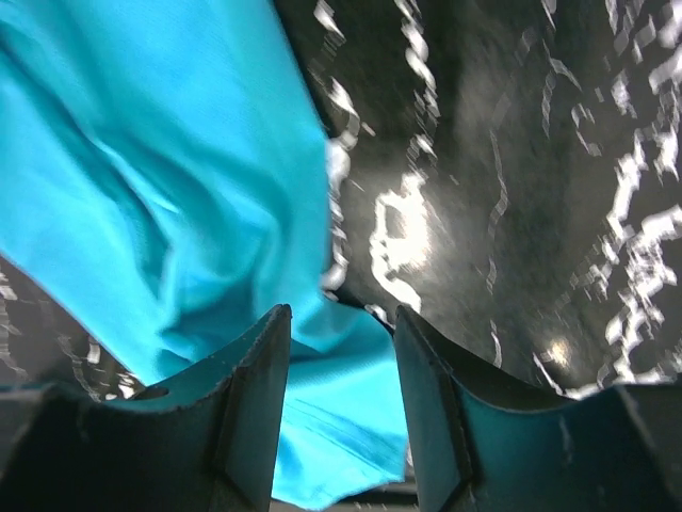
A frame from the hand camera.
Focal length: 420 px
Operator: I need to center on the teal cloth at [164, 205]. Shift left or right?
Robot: left
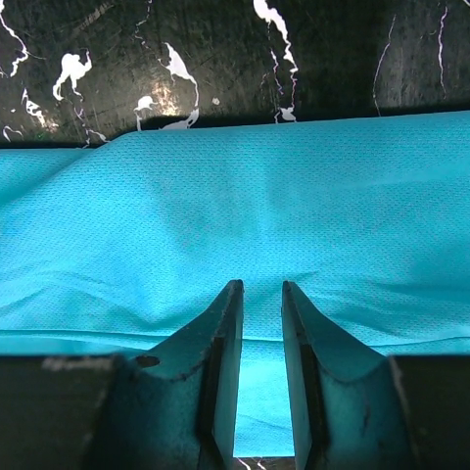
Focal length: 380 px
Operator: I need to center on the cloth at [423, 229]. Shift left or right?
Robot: right
